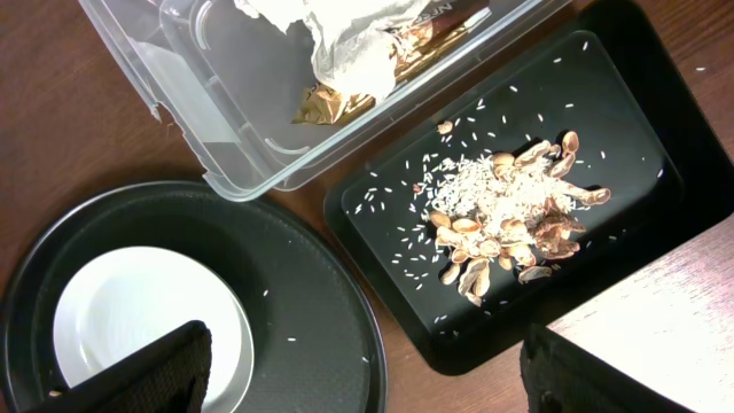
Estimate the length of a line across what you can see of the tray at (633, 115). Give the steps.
Physical span ≈ 28.3 cm
Edges: (384, 300), (687, 91)
Apparent span = √((687 − 384)² + (300 − 91)²) = 368 px
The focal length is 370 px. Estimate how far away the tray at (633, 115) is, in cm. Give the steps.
Distance from the camera = focal length × physical span / apparent span = 370 × 28.3 / 368 = 28.5 cm
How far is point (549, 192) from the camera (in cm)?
30.9
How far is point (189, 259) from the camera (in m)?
0.330
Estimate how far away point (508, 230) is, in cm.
31.2
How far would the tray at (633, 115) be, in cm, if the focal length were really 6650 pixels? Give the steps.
Distance from the camera = focal length × physical span / apparent span = 6650 × 28.3 / 368 = 511.4 cm
